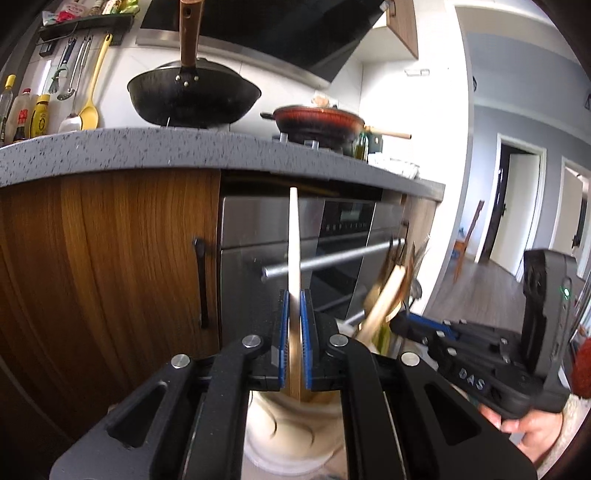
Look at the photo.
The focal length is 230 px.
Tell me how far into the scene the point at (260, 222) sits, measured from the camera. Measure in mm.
about 346mm
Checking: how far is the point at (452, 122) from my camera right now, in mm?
about 778mm
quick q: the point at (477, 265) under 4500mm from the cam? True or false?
true
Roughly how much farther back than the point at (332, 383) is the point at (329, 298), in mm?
about 487mm
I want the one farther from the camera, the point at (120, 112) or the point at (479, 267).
the point at (479, 267)
